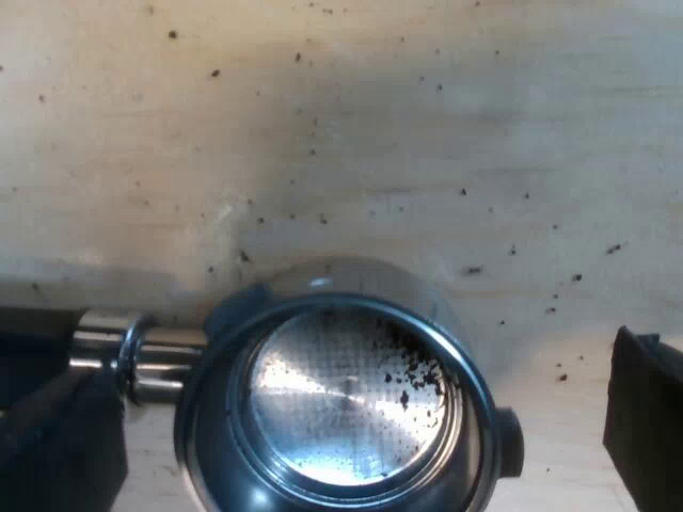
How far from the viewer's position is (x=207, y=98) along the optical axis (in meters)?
0.14

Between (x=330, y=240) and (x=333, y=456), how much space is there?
0.05m

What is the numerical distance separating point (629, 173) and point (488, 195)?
1.11 inches

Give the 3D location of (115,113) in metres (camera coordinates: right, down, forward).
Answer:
(-0.052, -0.034, 0.146)

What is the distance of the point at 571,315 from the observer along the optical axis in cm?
14.5

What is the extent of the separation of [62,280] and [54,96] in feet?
0.14

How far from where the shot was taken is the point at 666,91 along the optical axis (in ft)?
0.42

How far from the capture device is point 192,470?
0.366 ft

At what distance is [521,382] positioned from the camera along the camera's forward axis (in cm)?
15.1

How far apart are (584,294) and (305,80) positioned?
0.08 meters

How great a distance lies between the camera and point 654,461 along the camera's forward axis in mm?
93

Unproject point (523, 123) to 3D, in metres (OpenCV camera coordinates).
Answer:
(0.035, -0.030, 0.134)

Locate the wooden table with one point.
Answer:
(320, 107)

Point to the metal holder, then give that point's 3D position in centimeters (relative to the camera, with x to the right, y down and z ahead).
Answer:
(342, 410), at (-0.2, 2.9, 13.2)

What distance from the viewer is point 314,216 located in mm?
147

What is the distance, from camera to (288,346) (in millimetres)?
129
